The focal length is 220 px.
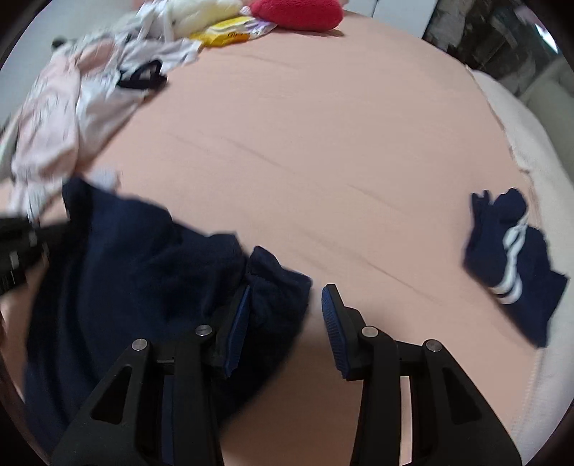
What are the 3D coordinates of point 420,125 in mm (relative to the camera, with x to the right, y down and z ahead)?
(170, -133, 212)

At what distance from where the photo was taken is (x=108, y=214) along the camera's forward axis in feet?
0.400

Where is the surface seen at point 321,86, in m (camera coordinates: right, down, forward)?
(0.044, -0.174, 0.217)

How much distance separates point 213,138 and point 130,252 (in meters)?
0.113

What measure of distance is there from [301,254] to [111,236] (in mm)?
128

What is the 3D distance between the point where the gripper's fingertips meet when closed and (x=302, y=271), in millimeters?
16

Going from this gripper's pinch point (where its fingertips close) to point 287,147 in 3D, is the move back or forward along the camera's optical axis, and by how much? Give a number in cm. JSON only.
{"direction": "forward", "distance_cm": 4.0}

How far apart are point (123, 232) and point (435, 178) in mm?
268

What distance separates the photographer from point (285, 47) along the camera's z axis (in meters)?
0.267

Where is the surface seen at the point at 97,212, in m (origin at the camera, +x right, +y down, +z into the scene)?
(-0.144, -0.015, 0.122)

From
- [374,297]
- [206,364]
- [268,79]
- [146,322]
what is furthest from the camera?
[268,79]

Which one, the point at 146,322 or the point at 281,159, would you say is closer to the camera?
the point at 146,322

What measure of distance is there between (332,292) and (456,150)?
0.862ft

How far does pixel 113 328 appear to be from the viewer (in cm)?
9.5

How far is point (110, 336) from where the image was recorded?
0.092 m

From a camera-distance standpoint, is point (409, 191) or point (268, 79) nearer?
point (409, 191)

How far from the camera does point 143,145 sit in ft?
0.528

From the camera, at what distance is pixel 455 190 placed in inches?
6.93

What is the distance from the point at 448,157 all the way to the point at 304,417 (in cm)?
28.8

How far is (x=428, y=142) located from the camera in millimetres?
200

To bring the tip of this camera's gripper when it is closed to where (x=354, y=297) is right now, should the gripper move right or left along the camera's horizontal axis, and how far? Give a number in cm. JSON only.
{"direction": "right", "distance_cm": 4.3}

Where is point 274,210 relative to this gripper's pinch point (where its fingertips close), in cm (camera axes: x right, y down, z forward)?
(-0.8, -5.1, 1.6)

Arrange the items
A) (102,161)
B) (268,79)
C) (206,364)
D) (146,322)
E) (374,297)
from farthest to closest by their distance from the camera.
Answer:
(268,79), (102,161), (374,297), (146,322), (206,364)

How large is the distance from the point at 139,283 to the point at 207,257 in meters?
0.046

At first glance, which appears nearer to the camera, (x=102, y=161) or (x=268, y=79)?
(x=102, y=161)

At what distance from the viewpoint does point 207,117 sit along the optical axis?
179 mm

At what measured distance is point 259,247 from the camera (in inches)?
4.98
